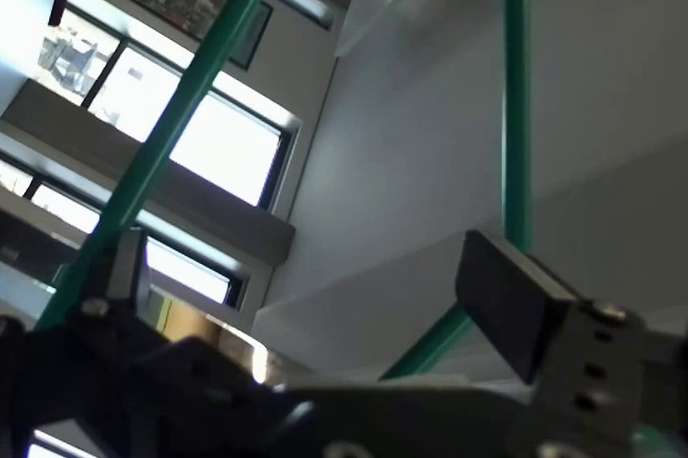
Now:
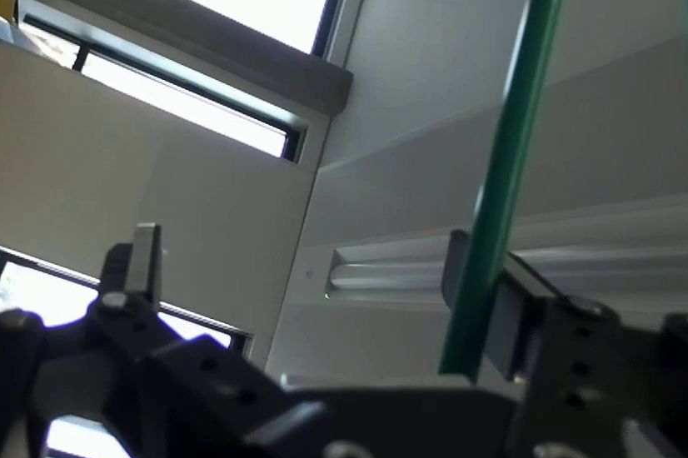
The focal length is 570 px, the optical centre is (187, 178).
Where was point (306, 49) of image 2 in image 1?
[253, 202]
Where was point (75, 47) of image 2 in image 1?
[28, 178]
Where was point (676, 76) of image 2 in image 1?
[573, 218]
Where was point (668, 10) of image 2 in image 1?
[566, 177]
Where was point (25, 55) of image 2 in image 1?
out of view
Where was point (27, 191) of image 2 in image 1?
out of view
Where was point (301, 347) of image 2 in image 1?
out of view
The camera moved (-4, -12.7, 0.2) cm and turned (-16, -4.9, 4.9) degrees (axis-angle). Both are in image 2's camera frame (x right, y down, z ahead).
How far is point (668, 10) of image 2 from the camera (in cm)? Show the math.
Same point in image 1: (566, 177)
Lens distortion: small
With the camera's turn undone = (566, 177) rotated by (16, 4.9, -4.9) degrees = (654, -32)
Shift in y = -32 - 10 = -42 px
Pixels from centre = -32 - 178 = -210 px
Depth = (focal length * move down - pixels from centre * move ahead) / shift = (570 * (-12.7) - (-210) * 0.2) / (-42) = (-7239 - (-42)) / (-42) = -7197 / (-42) = 171.4 cm
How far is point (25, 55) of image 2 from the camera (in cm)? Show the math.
Same point in image 1: out of view, so can't triangulate
Depth ~ 350.2 cm
